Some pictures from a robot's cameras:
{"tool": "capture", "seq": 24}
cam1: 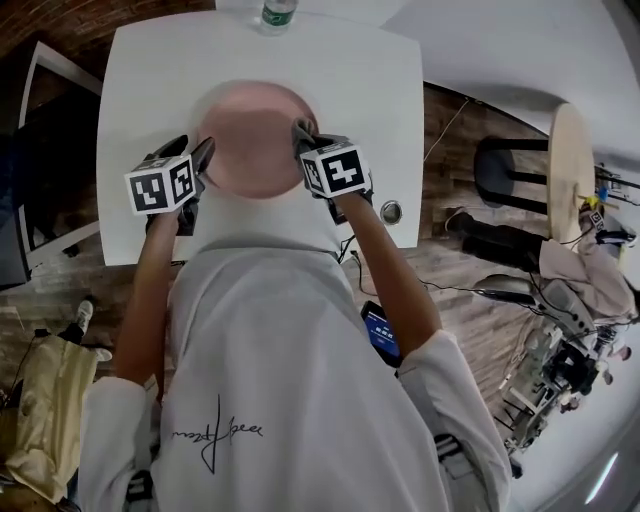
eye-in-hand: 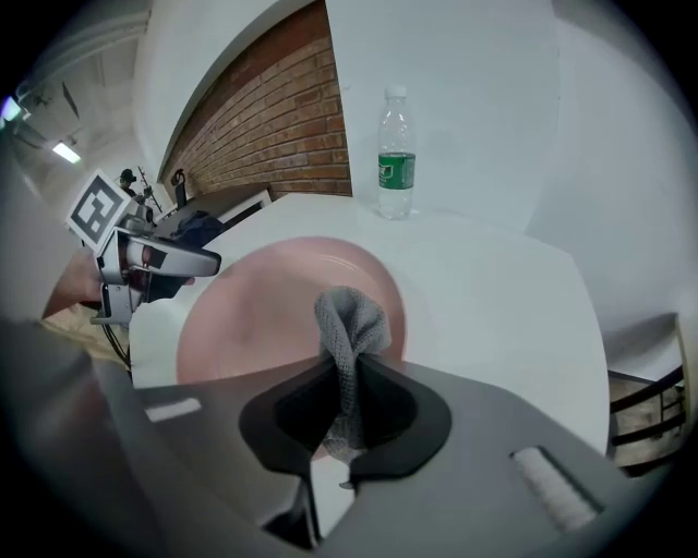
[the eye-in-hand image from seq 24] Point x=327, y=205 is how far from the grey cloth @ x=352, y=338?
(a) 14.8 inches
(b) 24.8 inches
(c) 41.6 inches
(a) 14.8 inches

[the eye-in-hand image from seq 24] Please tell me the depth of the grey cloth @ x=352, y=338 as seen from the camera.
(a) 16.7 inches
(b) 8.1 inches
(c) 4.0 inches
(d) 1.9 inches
(c) 4.0 inches

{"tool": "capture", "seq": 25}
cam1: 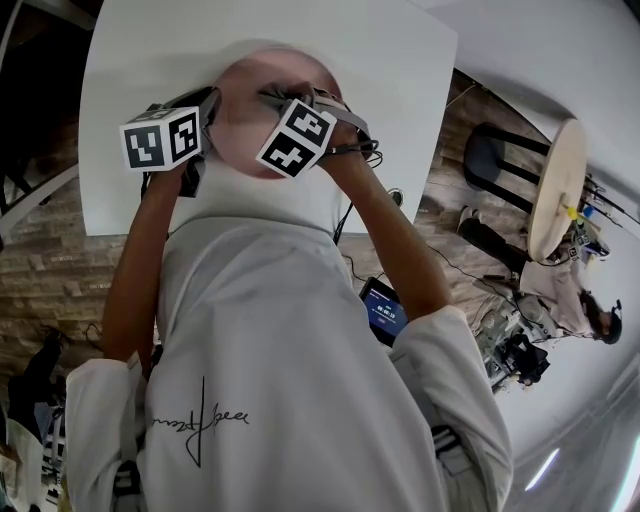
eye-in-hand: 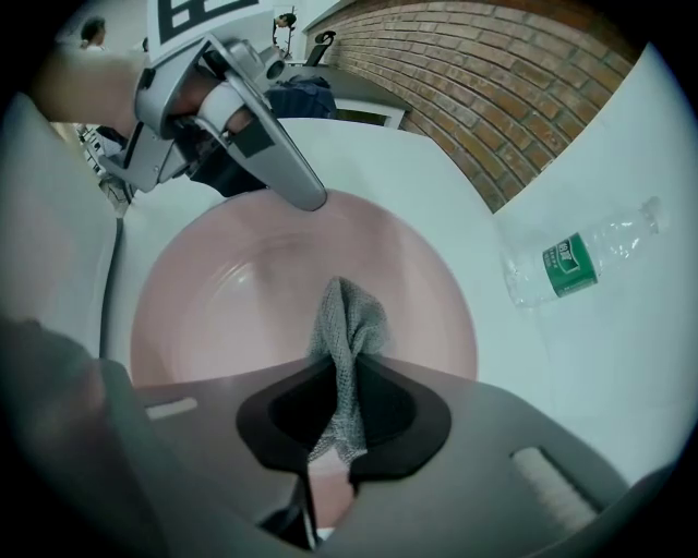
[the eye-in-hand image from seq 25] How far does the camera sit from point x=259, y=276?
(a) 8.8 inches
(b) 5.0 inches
(b) 5.0 inches

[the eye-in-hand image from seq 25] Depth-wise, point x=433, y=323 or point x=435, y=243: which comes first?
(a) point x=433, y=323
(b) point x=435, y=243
(a) point x=433, y=323

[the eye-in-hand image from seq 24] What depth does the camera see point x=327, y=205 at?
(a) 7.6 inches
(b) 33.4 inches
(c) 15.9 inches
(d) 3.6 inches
(c) 15.9 inches

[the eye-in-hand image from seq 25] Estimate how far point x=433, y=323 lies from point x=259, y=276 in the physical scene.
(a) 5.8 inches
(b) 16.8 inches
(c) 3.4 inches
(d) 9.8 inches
(a) 5.8 inches

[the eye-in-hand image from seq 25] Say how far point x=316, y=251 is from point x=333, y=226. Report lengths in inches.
1.0 inches

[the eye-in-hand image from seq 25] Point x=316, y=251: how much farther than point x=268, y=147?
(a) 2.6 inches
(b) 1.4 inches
(a) 2.6 inches

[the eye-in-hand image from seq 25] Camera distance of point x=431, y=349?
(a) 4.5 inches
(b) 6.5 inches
(a) 4.5 inches

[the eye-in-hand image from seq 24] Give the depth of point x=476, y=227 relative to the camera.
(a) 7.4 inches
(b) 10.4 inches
(b) 10.4 inches

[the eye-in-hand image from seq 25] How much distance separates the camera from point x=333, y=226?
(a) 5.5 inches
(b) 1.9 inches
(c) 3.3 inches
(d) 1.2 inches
(a) 5.5 inches

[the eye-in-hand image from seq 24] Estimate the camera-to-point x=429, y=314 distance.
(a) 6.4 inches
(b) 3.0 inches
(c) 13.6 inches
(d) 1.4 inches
(a) 6.4 inches

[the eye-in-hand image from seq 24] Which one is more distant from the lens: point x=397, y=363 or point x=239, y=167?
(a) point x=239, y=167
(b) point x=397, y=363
(a) point x=239, y=167

